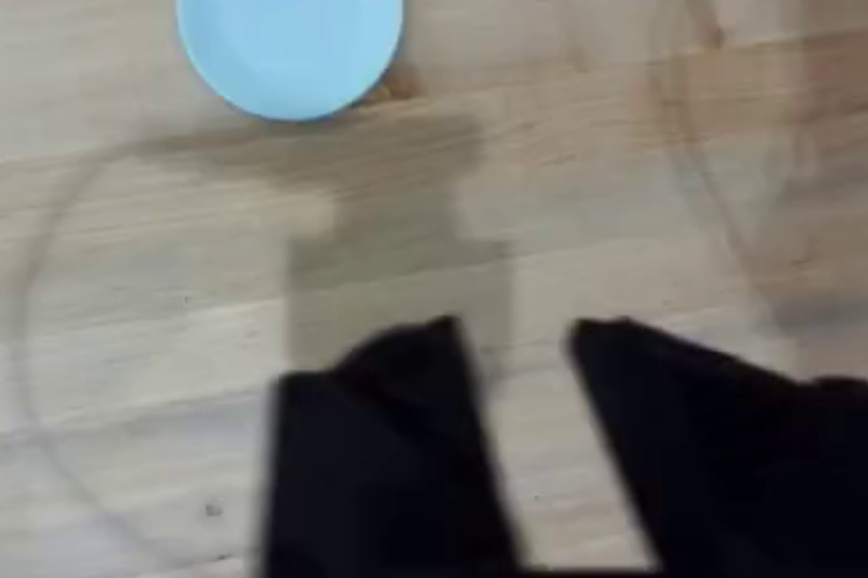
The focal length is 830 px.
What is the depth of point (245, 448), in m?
0.449
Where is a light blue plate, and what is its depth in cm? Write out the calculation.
Position in the image: (286, 3)
Edges: (177, 5), (405, 5)
Span in pixels = 405 - 177 = 228 px
Real span ≈ 11.6 cm
Depth = focal length · real span / span in pixels = 830 · 11.6 / 228 = 42.2 cm
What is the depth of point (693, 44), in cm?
44.2
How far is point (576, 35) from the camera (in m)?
0.438
